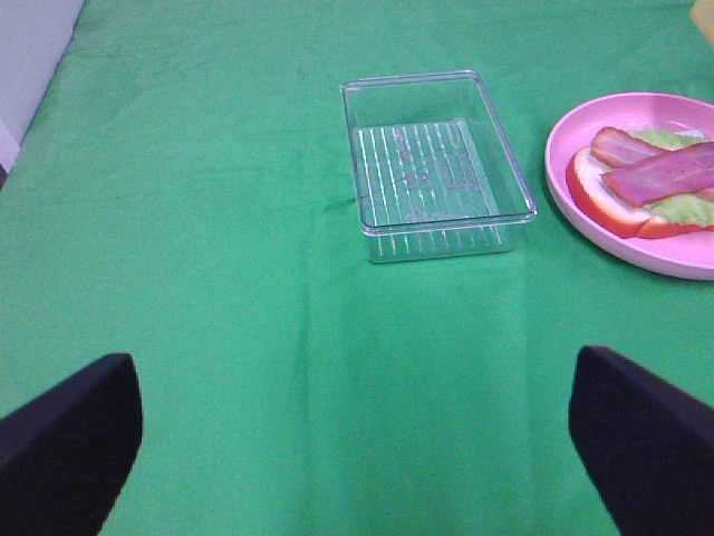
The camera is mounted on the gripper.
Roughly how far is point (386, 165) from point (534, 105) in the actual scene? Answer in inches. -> 7.1 inches
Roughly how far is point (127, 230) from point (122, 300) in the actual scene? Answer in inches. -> 2.9 inches
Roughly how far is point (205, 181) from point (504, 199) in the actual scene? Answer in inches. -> 10.6 inches
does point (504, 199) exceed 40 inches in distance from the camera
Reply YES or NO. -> NO
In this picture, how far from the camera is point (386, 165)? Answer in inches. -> 20.4 inches
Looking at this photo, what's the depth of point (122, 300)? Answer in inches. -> 16.9 inches
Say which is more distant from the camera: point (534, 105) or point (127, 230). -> point (534, 105)
